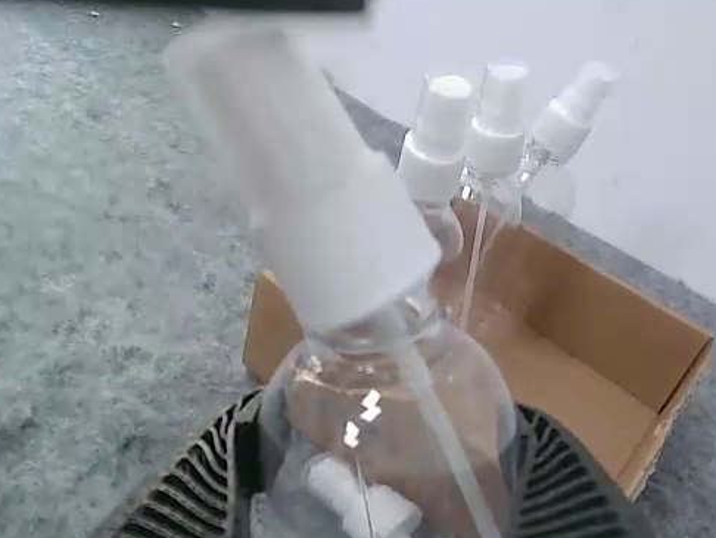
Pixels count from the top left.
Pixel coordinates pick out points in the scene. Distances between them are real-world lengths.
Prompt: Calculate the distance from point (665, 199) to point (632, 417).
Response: The straight-line distance between point (665, 199) and point (632, 417) is 18 cm.

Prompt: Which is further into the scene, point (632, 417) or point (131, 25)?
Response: Checking point (632, 417) against point (131, 25), the farther from the camera turns out to be point (131, 25).

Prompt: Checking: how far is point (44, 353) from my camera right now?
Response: The z-distance from the camera to point (44, 353) is 28 cm.

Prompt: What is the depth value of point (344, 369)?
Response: The camera is separated from point (344, 369) by 10 cm.

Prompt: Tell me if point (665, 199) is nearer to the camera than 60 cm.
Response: Yes

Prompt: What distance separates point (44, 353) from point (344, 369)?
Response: Between point (44, 353) and point (344, 369), the distance is 22 cm.

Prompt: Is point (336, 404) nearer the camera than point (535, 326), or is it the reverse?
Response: Depth-wise, of point (336, 404) and point (535, 326), the nearer is point (336, 404).

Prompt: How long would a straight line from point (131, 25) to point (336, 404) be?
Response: The distance from point (131, 25) to point (336, 404) is 57 cm.

